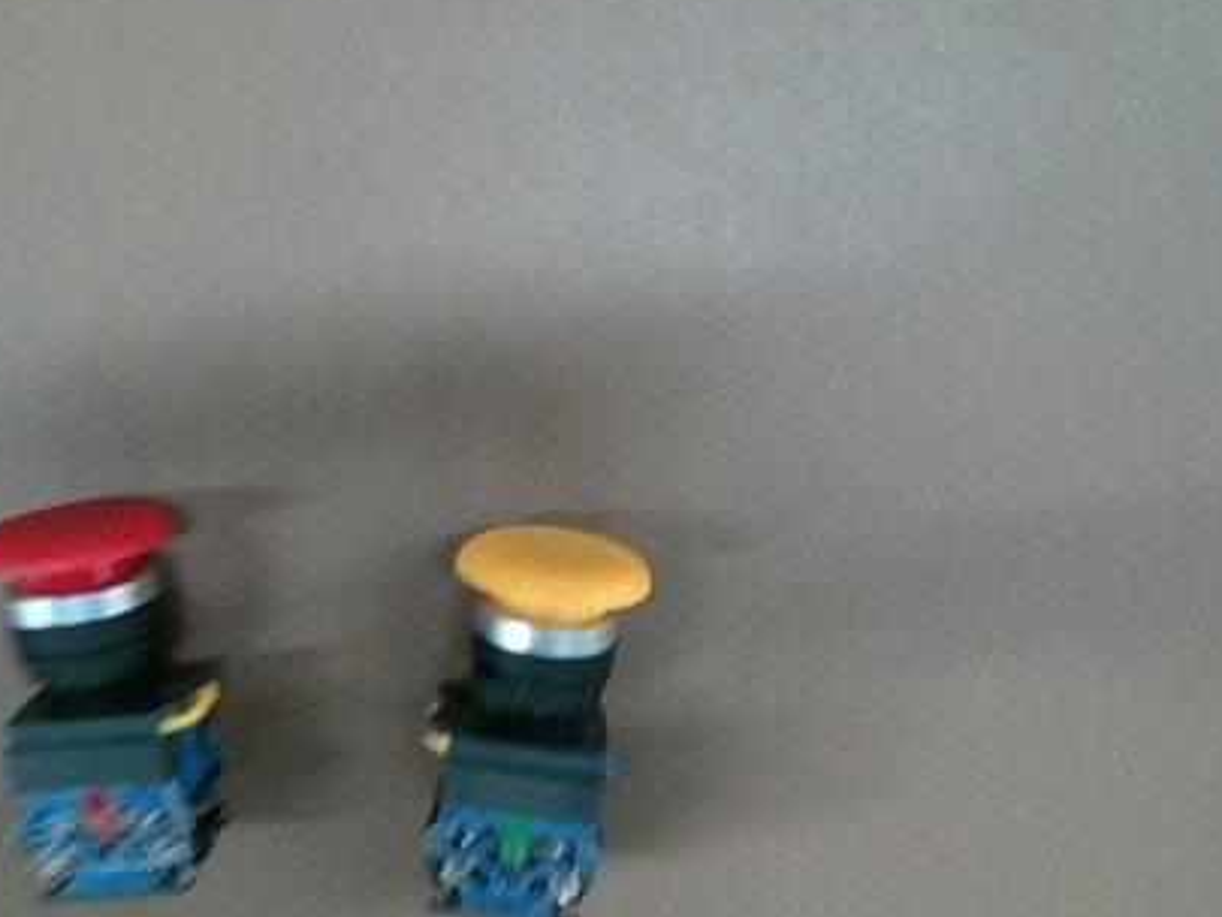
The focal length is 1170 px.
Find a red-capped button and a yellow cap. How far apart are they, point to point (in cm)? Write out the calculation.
Red-capped button: at (82, 547), depth ≈ 22.7 cm
Yellow cap: at (559, 577), depth ≈ 22.8 cm
Offset across the image ≈ 9.3 cm
Depth offset = 22.8 - 22.7 = 0.1 cm
Straight-line distance = sqrt(offset across the image^2 + depth offset^2) = sqrt(9.3^2 + 0.1^2) = 9.3 cm
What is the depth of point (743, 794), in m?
0.274
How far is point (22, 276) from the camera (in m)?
0.242
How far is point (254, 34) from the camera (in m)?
0.233
